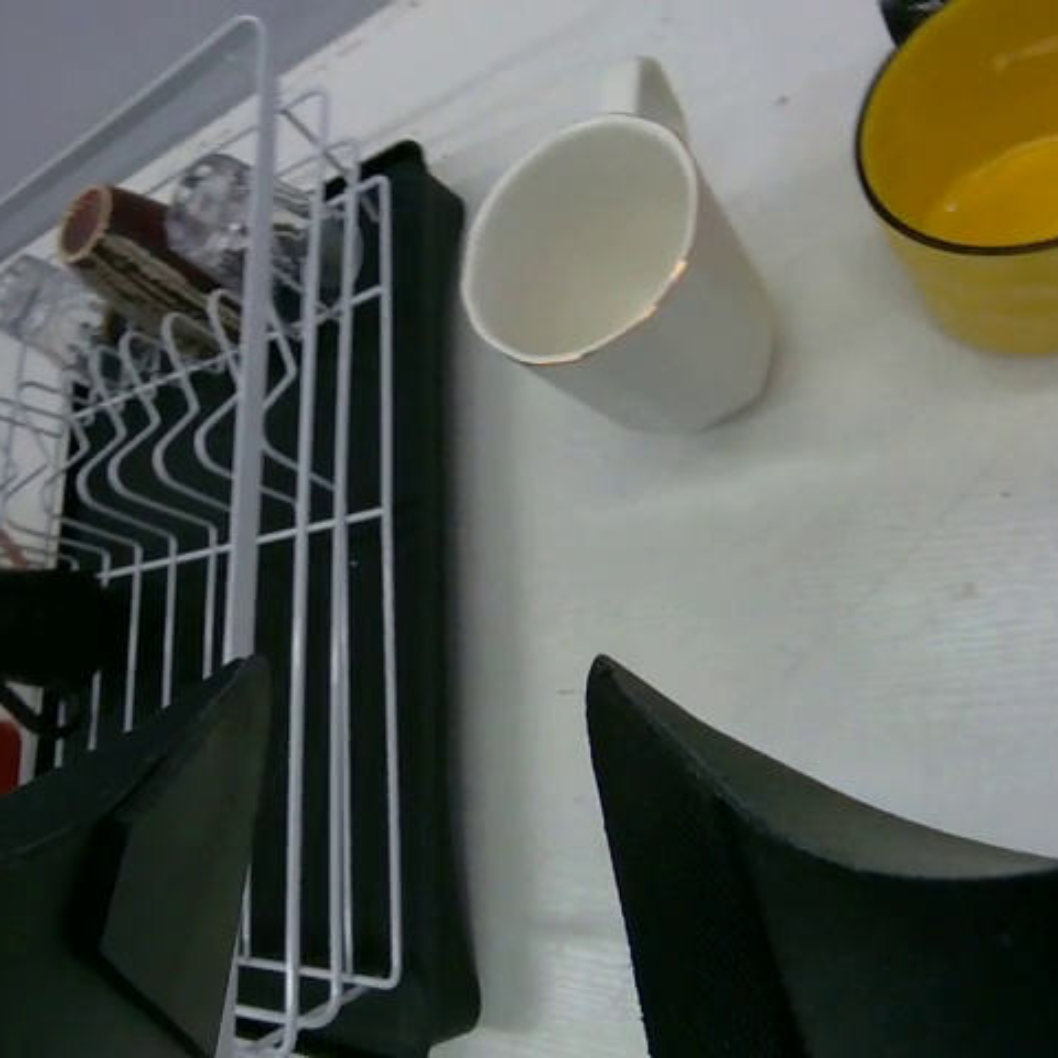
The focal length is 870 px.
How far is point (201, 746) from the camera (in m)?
0.100
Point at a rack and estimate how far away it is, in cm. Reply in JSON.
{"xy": [415, 554], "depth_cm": 36.9}
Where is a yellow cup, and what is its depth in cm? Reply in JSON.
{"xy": [999, 177], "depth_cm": 28.9}
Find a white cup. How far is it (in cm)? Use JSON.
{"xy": [622, 265], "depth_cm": 32.2}
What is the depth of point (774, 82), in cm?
35.9
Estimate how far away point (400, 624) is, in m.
0.364
